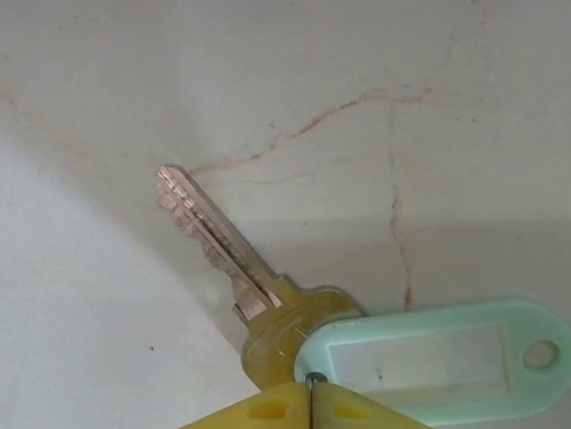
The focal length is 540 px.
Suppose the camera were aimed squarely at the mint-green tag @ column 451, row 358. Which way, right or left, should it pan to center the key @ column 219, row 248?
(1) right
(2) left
2
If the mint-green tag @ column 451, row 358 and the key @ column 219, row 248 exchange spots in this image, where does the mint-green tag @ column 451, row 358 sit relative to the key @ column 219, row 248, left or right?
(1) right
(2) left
2
